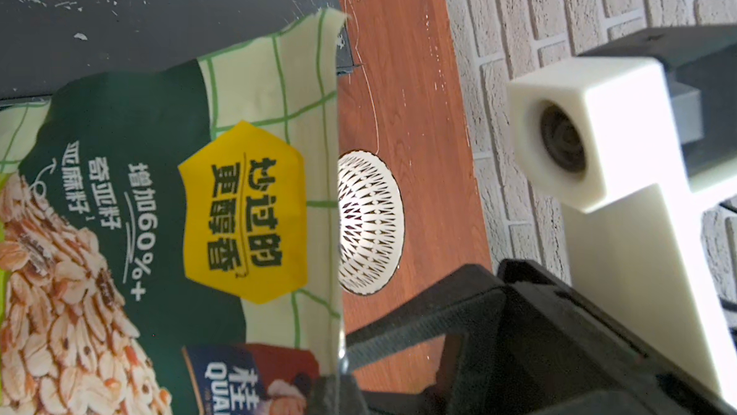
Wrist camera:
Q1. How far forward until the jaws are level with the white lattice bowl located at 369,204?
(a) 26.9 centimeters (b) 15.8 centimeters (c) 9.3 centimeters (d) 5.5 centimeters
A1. a

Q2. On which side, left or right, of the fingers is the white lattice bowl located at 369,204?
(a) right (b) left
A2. a

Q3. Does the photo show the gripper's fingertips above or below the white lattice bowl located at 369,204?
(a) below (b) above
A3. a

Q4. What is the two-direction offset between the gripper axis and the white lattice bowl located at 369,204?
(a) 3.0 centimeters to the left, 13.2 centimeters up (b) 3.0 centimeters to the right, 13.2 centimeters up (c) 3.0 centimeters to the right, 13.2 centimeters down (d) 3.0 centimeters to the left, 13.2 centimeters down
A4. c

